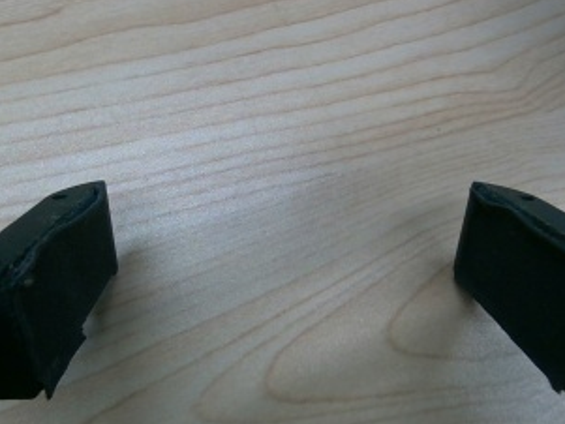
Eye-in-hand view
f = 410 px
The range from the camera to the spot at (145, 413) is 3.4 inches.
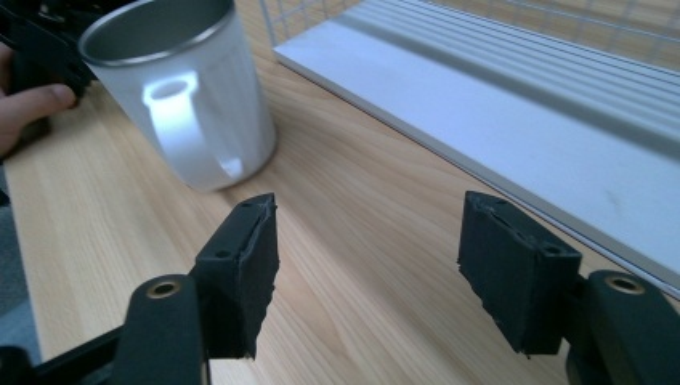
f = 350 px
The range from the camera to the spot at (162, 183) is 10.1 inches.
